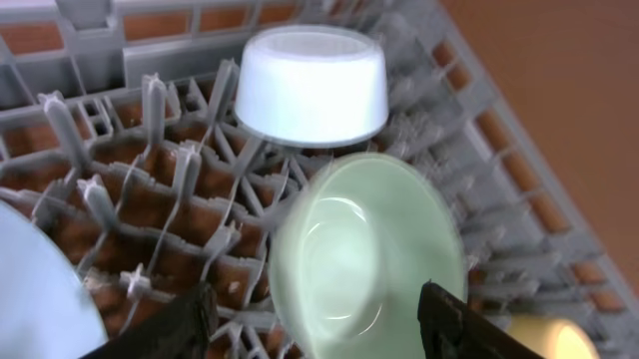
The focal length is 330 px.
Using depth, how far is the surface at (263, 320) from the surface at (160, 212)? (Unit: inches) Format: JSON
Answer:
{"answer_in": 4.5}
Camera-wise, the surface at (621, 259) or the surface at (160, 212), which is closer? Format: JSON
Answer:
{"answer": "surface at (160, 212)"}
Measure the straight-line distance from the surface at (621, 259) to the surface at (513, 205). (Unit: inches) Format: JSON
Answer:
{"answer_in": 5.2}
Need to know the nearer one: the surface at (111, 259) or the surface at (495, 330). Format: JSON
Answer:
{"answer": "surface at (495, 330)"}
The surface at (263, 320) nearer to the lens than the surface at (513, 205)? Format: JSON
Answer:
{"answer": true}
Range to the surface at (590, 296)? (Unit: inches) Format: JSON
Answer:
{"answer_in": 13.8}
